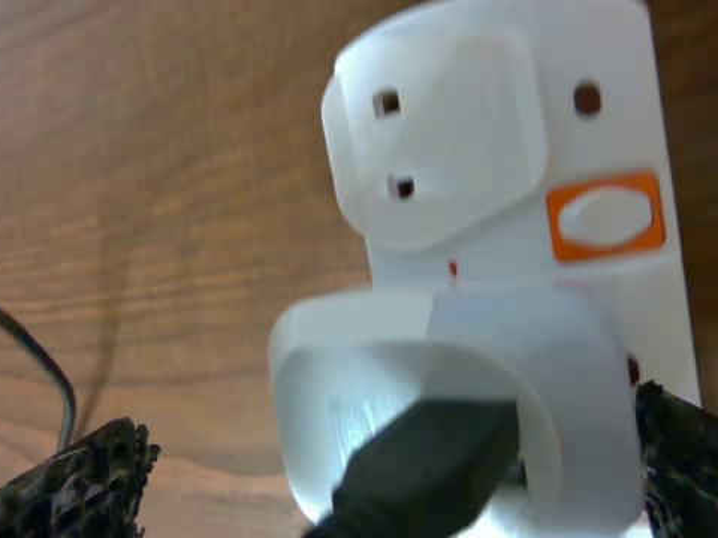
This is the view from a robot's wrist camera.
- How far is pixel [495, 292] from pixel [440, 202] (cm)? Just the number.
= 2.9
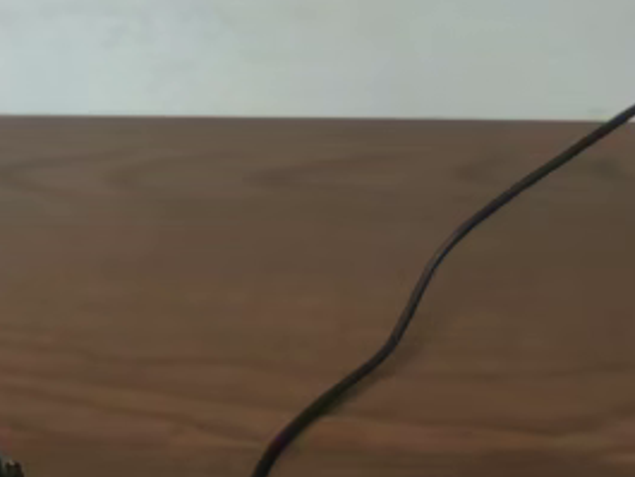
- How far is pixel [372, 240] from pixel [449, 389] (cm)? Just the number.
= 13.9
